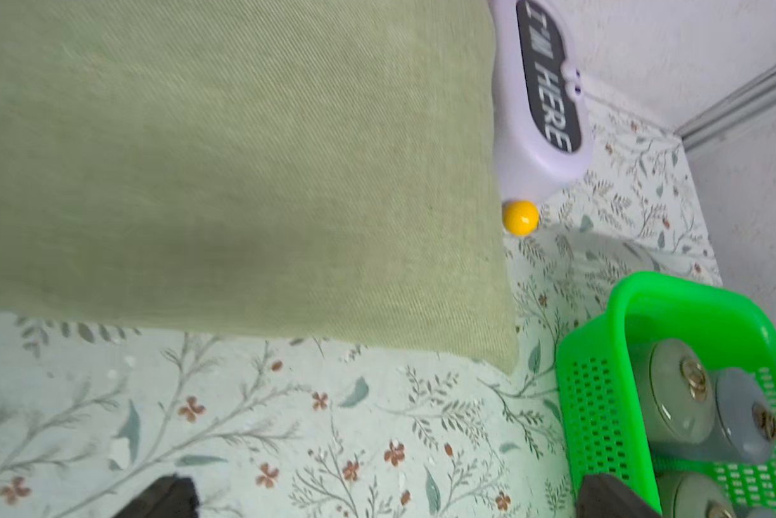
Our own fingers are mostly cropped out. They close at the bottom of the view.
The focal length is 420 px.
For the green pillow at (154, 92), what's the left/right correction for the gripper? 10.2 centimeters to the left
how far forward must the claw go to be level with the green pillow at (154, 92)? roughly 12.6 centimeters
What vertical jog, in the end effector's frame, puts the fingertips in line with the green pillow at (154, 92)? 6.5 centimeters up
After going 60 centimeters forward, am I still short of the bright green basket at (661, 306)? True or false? false
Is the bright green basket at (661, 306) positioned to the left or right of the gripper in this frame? right
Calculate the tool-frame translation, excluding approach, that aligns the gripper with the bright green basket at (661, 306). 24.6 centimeters to the right, then 13.0 centimeters down
